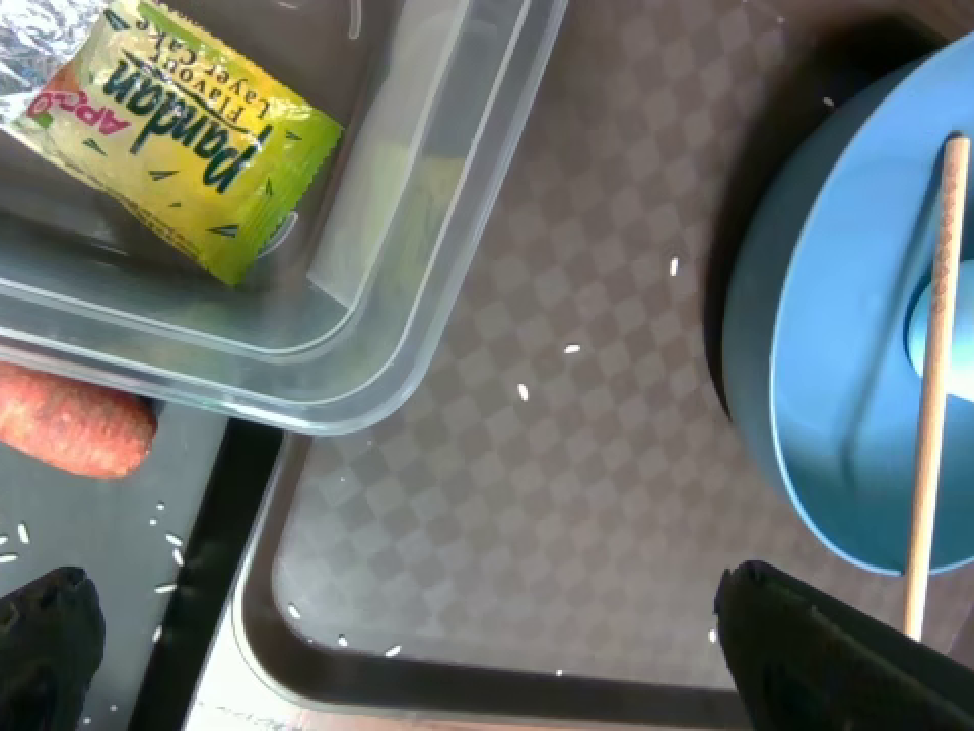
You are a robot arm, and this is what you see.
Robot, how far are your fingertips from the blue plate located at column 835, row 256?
~25.9 centimetres.
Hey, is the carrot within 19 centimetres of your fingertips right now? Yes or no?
Yes.
